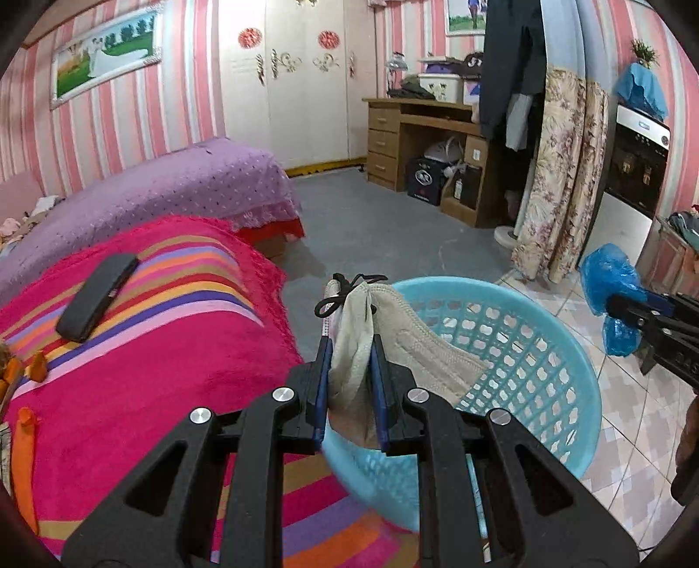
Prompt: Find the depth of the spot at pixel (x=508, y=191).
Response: 1413mm

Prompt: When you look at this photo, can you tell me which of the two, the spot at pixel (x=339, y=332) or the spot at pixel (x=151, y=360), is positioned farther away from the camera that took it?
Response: the spot at pixel (x=151, y=360)

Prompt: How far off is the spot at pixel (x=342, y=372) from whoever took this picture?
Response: 99mm

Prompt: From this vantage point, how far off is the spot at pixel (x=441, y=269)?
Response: 1167mm

